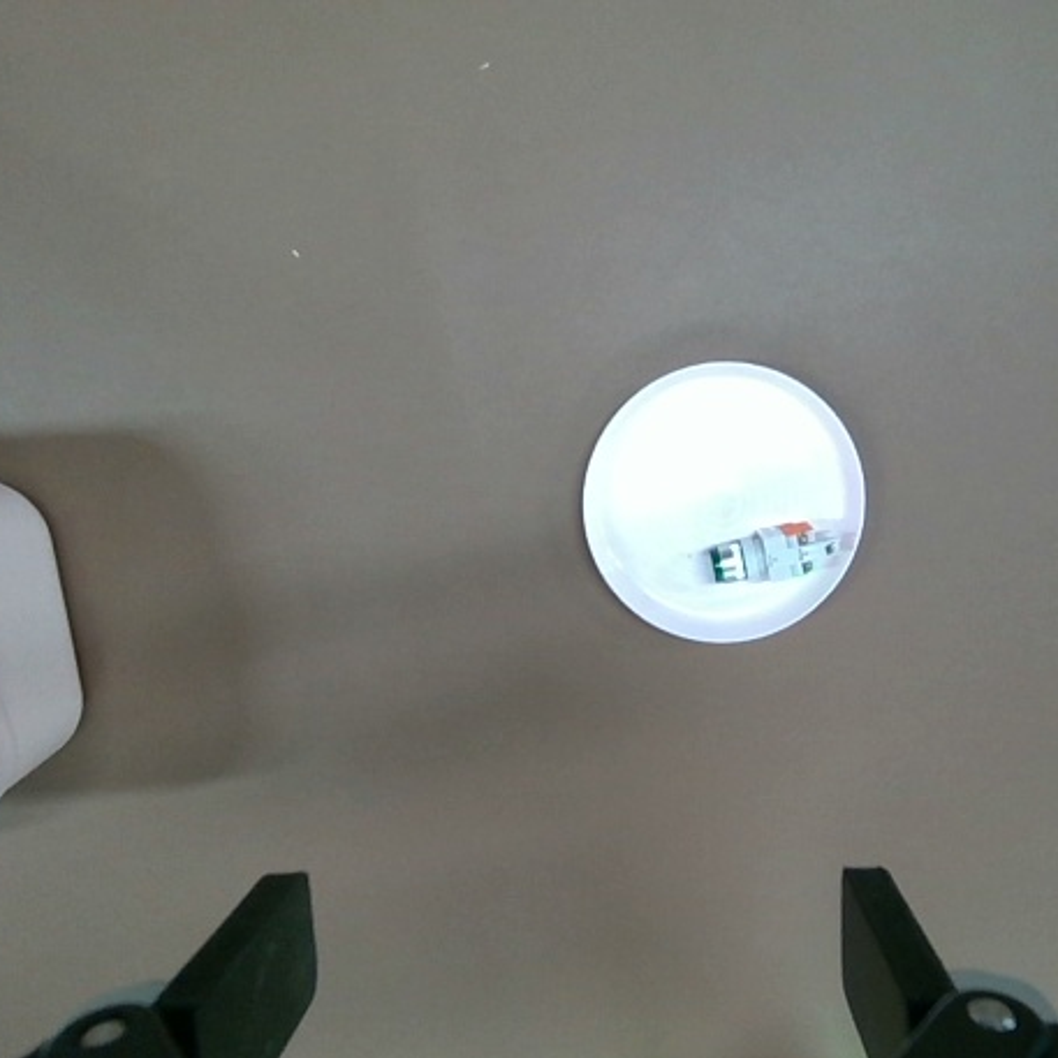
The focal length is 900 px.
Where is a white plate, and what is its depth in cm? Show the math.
Position in the image: (721, 450)
Edge pixels: (625, 601), (823, 403)
Span in pixels = √((823 - 625)² + (601 - 403)²) = 280 px
Actual span ≈ 18.5 cm
Distance from the camera = focal length × actual span / span in pixels = 900 × 18.5 / 280 = 59.5 cm
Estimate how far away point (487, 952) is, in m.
0.663
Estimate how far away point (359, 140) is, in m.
0.562
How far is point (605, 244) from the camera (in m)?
0.574
